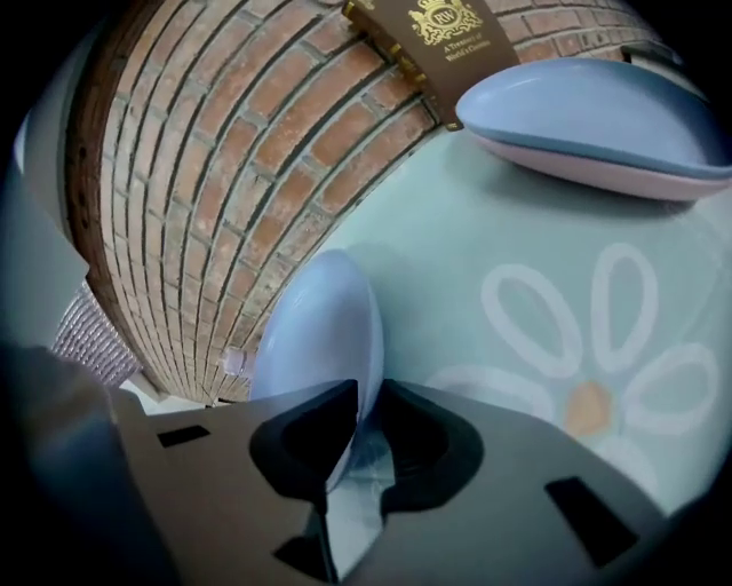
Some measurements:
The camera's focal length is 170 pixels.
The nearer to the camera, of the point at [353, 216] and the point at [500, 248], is the point at [500, 248].
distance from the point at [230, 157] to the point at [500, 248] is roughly three hundred forty-two millimetres
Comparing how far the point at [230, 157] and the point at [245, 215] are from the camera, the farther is the point at [245, 215].
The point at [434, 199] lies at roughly one hundred fifty-five millimetres from the camera.
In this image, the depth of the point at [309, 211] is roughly two hundred sixty-one millimetres.
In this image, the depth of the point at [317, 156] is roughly two hundred four millimetres.
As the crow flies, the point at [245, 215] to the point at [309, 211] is one hundred thirteen millimetres.
